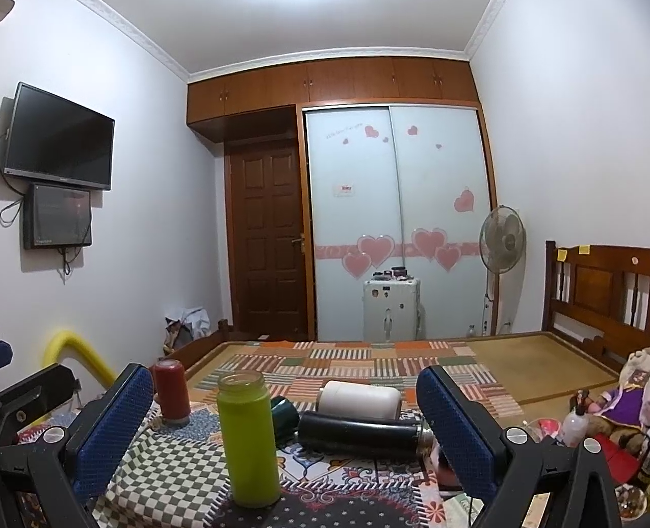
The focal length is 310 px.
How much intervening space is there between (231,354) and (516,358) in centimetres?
133.5

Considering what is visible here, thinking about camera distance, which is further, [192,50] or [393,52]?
[393,52]

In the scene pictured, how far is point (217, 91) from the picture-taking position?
2346 mm

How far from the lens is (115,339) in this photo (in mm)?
1452

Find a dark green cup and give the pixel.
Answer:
[285,415]

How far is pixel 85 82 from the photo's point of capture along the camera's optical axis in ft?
3.757

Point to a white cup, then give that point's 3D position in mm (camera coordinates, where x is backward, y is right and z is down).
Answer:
[360,400], at (-473, 61, 217)

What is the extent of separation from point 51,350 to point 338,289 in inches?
76.51

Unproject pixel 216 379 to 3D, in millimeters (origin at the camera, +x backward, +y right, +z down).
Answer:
(-1136, -423, 458)

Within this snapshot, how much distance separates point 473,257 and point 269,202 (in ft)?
6.284

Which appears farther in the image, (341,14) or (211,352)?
(341,14)

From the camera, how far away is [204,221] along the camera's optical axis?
2742 millimetres

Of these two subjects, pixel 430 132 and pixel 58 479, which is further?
pixel 430 132

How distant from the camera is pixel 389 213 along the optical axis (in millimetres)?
2321

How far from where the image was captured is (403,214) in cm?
230.8

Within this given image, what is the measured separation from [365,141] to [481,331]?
172.7 centimetres

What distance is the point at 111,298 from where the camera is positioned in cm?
145.8

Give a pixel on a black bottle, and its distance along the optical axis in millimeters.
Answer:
[359,434], 402 millimeters

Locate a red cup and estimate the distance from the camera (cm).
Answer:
(173, 392), 48.2 cm

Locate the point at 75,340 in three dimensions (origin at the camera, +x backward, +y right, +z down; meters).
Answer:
(-1.106, -1.158, 0.352)

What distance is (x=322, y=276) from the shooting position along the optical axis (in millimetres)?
2405
